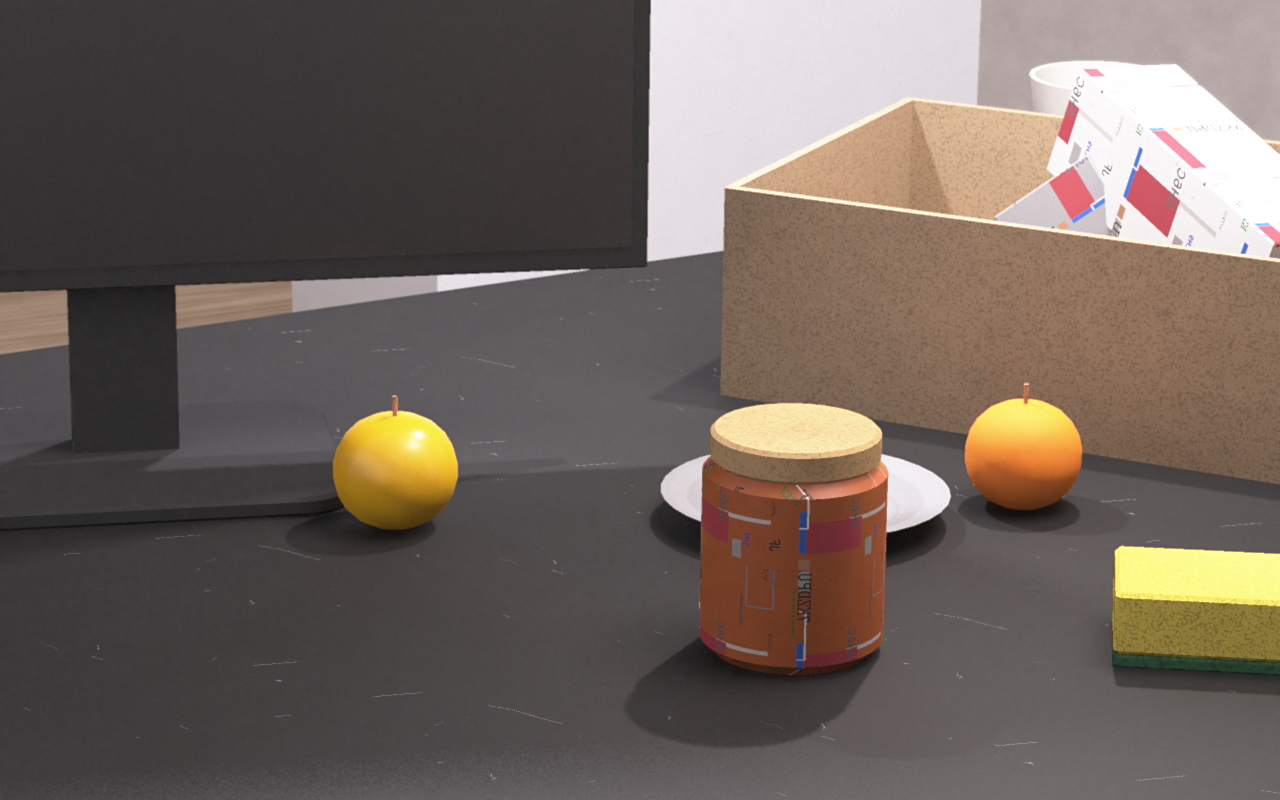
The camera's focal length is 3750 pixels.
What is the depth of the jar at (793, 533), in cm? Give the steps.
Real span ≈ 12.7 cm
Edges: (789, 674), (797, 403)
Apparent span = √((797 - 789)² + (674 - 403)²) = 271 px
Depth = focal length × real span / apparent span = 3750 × 12.7 / 271 = 175.7 cm
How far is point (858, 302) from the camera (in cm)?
205.6
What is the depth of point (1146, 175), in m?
2.071
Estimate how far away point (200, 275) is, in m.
1.938
